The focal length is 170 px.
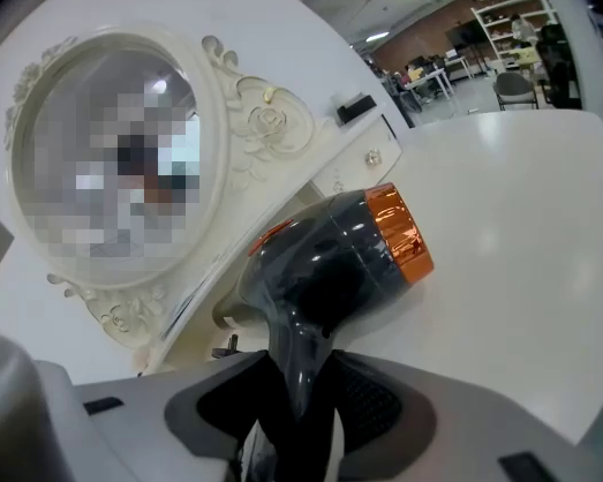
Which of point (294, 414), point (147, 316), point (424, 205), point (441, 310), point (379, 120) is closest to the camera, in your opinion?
point (294, 414)

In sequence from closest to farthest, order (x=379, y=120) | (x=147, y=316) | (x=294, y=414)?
(x=294, y=414)
(x=379, y=120)
(x=147, y=316)

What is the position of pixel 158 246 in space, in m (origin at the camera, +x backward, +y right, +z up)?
(-0.264, -0.257, -0.001)

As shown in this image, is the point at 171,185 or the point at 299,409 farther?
the point at 171,185

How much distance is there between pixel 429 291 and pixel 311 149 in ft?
1.02

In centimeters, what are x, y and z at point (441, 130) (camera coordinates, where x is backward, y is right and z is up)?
(-23.9, 23.9, 20.1)

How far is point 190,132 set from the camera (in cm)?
25.5

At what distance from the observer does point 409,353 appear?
85 millimetres

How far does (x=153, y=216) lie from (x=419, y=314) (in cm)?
39.1

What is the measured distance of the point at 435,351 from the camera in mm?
75

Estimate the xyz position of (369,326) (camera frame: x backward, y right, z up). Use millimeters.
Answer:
(-118, 53, -65)

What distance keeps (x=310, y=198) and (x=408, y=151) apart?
198 mm

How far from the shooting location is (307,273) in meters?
0.09

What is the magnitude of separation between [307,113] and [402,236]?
1.077 feet

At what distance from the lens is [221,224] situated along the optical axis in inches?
11.82

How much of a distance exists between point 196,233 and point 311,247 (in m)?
0.27

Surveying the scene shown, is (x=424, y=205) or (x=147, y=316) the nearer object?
(x=424, y=205)

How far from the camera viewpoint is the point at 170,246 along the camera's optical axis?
27.0cm

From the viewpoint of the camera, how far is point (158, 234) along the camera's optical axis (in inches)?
10.42

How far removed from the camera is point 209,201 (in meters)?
0.28

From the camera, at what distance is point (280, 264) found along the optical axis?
0.330 feet

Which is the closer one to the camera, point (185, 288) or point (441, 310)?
point (441, 310)

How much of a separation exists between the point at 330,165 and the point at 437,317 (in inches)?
8.27
